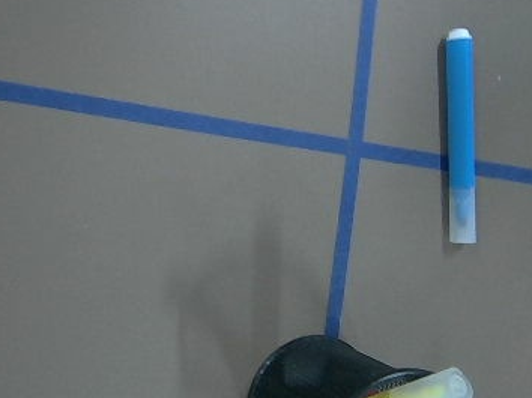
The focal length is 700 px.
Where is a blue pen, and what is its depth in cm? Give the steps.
Pixel: (459, 39)
Edge pixels: (459, 29), (463, 242)
Span in pixels = √((463 - 459)² + (242 - 29)²) = 213 px
Actual span ≈ 13.1 cm
Depth = focal length × actual span / span in pixels = 700 × 13.1 / 213 = 43.1 cm
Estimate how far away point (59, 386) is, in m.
0.367
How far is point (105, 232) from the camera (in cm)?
37.5
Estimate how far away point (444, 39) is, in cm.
43.8
